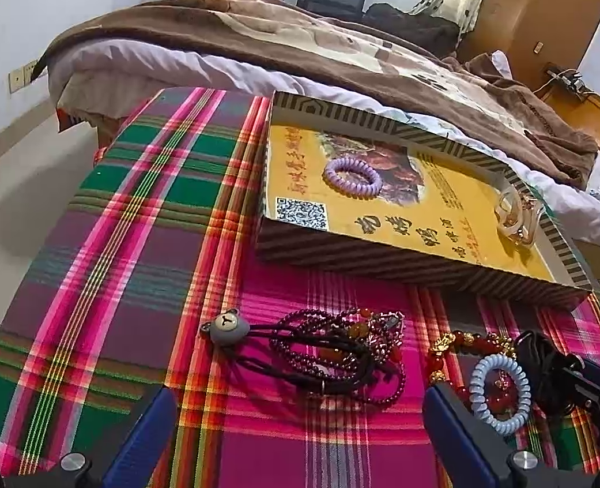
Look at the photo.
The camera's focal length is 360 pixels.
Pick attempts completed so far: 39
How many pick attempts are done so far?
39 pick attempts

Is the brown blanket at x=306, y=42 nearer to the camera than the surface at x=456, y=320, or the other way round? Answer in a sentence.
Weighing the surface at x=456, y=320 against the brown blanket at x=306, y=42 for camera distance, the nearer is the surface at x=456, y=320.

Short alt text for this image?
Hair ties and beaded jewelry on plaid cloth

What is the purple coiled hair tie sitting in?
It's in the shallow box with striped sides.

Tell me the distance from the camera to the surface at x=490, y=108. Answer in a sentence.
In this image, the depth of the surface at x=490, y=108 is roughly 1229 mm.

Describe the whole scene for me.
A bright plaid cloth in pink, green and red covers a surface in front of a bed with a brown patterned blanket. On it sit a shallow box holding a coiled hair tie, plus a pile of dark bands and beads, a red and gold bracelet and a pale coiled tie. Two gripper fingers show at the bottom of the frame.

